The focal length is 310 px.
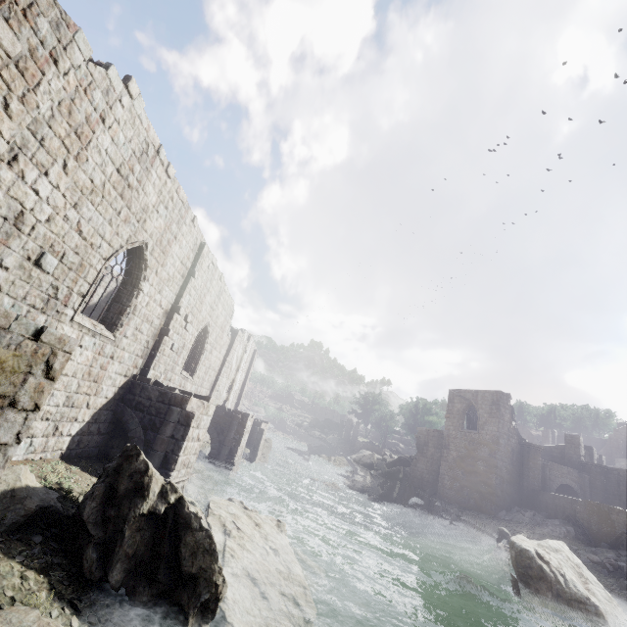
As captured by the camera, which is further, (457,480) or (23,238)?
(457,480)

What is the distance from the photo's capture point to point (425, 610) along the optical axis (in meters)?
12.7

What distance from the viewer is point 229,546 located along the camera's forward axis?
363 inches

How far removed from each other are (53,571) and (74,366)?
515 cm

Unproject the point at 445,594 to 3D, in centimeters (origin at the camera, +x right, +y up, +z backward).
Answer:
(581, -1238, -1383)

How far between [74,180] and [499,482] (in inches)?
1426

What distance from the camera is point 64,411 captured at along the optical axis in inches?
360

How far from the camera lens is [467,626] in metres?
12.6

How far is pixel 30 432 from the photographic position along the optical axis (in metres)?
8.14

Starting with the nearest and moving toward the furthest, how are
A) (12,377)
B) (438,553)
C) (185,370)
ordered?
(12,377) < (185,370) < (438,553)

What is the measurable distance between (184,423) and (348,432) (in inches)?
2264

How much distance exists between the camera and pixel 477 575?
1820 cm

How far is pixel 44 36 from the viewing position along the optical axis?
18.6 feet

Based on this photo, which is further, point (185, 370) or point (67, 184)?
point (185, 370)

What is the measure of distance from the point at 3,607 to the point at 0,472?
6.49 feet

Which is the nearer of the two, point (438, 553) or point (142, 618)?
point (142, 618)

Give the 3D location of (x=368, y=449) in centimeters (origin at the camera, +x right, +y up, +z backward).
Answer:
(926, -2270, -5244)

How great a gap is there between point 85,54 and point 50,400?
8348 mm

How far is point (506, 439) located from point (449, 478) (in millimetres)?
6885

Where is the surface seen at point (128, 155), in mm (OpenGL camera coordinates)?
(-5242, 4491, -8898)

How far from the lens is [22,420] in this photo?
15.7 ft

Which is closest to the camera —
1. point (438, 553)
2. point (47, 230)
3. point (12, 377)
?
point (12, 377)

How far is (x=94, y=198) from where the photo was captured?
818 cm
